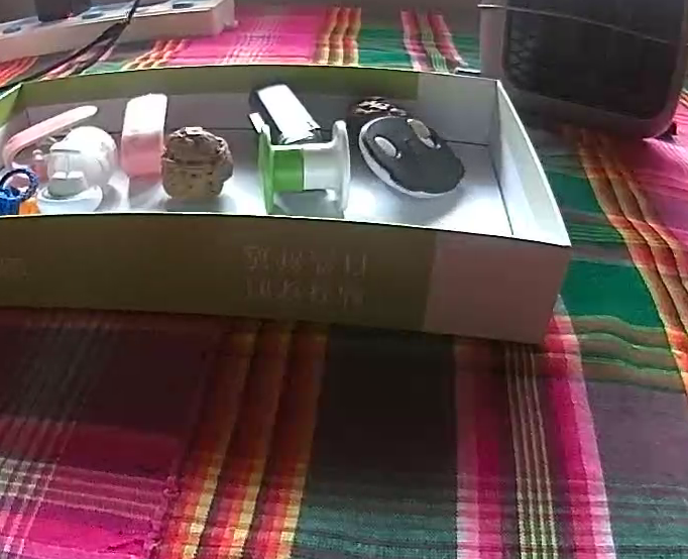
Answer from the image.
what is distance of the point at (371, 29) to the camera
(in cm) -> The camera is separated from the point at (371, 29) by 50.3cm.
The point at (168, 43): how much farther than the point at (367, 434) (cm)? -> The point at (168, 43) is farther from the camera than the point at (367, 434) by 30.8cm.
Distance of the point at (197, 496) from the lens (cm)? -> Judging by eye, the point at (197, 496) is 13.4cm from the camera.
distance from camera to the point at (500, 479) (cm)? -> In camera coordinates, the point at (500, 479) has a depth of 14.2cm.
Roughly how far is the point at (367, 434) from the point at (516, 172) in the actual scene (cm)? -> distance from the point at (367, 434) to the point at (516, 172) is roughly 13.2cm
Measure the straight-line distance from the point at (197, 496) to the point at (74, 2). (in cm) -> Taking depth into account, the point at (197, 496) and the point at (74, 2) are 51.6cm apart.
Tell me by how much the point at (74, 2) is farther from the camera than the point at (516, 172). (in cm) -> Along the optical axis, the point at (74, 2) is offset behind the point at (516, 172) by 25.5cm.
